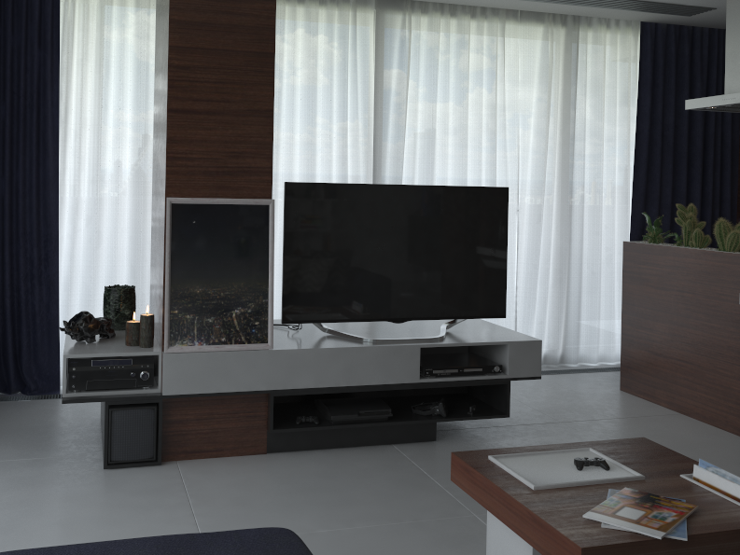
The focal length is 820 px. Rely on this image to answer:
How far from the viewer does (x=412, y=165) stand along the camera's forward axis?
18.5 ft

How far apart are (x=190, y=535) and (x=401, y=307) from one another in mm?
2138

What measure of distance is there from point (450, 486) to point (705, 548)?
140cm

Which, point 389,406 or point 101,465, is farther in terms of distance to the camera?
point 389,406

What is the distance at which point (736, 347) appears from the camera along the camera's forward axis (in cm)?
453

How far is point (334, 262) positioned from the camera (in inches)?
163

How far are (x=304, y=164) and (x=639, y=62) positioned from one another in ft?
8.73

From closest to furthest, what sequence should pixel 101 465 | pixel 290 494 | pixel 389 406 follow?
pixel 290 494 < pixel 101 465 < pixel 389 406

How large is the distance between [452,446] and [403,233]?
3.54 feet

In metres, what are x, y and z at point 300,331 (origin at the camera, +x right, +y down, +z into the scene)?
(-0.37, 0.28, 4.39)

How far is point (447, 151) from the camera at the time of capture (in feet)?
18.8

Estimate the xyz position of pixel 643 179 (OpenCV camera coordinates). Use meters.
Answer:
(2.03, -0.73, 6.18)

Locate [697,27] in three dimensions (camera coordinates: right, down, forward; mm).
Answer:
(2494, -1903, 6223)

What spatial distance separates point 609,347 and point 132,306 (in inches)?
144

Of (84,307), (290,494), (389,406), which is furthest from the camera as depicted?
(84,307)

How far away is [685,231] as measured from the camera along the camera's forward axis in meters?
4.94

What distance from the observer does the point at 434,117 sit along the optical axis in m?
5.62

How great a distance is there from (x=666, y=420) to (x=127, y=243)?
3.37 m

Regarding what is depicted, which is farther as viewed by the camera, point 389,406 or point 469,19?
point 469,19

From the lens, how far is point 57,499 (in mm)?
3344

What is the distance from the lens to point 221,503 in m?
3.37

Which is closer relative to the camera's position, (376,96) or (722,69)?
(376,96)

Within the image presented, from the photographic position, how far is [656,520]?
2.42m
